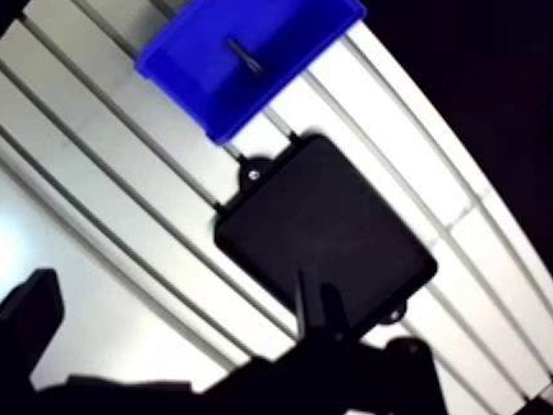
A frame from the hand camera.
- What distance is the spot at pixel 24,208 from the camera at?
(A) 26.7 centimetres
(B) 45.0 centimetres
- B
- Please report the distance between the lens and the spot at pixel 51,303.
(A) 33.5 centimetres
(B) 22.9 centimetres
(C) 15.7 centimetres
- C
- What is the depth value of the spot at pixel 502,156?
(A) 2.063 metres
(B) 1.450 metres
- B
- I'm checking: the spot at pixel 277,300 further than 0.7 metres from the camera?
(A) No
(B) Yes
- A
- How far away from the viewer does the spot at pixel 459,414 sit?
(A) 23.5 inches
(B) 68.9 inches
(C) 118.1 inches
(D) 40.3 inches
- A
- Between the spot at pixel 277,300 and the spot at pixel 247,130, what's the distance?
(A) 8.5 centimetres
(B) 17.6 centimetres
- B
